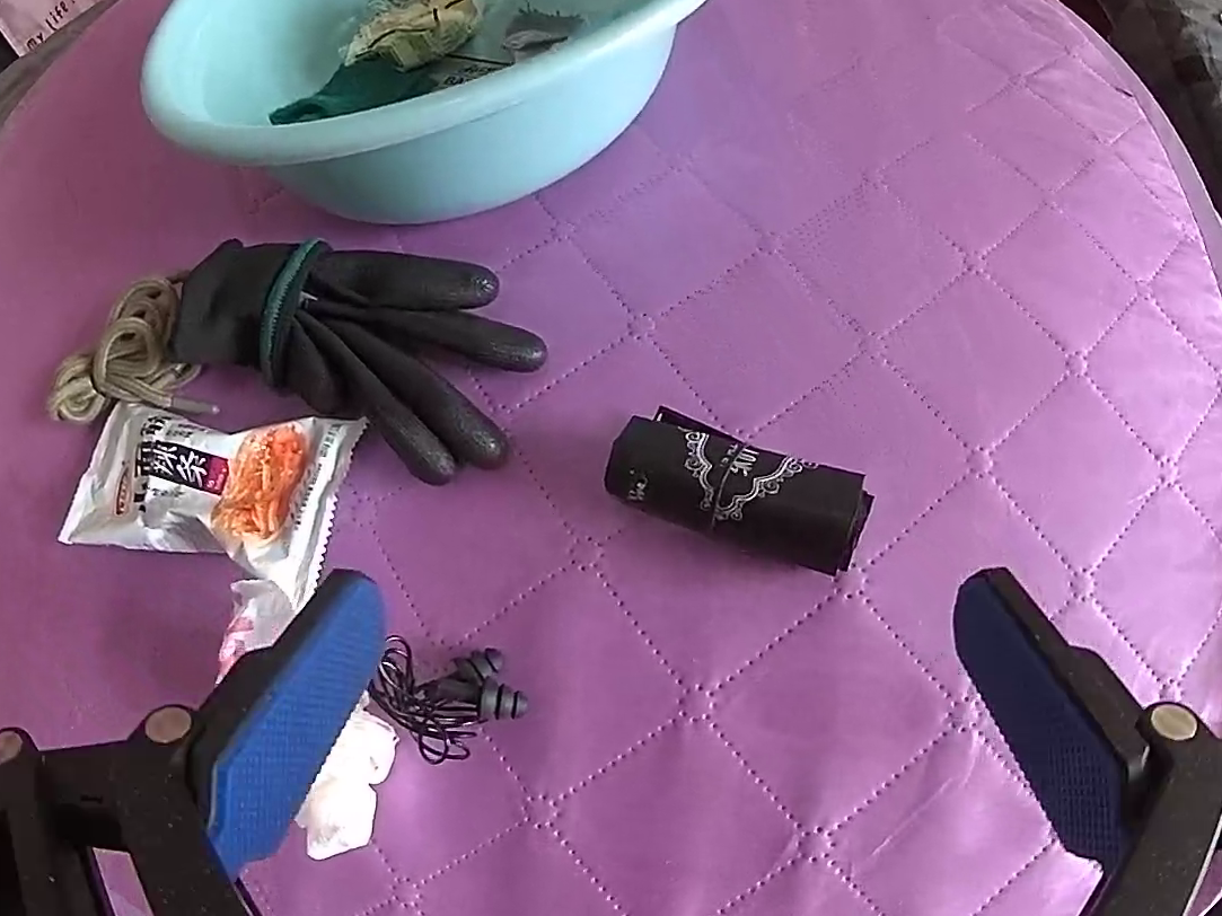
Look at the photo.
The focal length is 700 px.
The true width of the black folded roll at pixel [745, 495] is 2.9 centimeters.
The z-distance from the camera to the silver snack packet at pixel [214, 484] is 21.0 centimeters.
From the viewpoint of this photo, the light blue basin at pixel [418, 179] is 23.2 centimeters away.
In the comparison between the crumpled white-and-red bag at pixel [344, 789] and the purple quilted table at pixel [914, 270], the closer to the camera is the crumpled white-and-red bag.
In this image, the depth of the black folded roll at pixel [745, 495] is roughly 19.8 centimeters.
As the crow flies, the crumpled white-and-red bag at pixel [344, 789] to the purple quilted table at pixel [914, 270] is 27.1 centimeters.
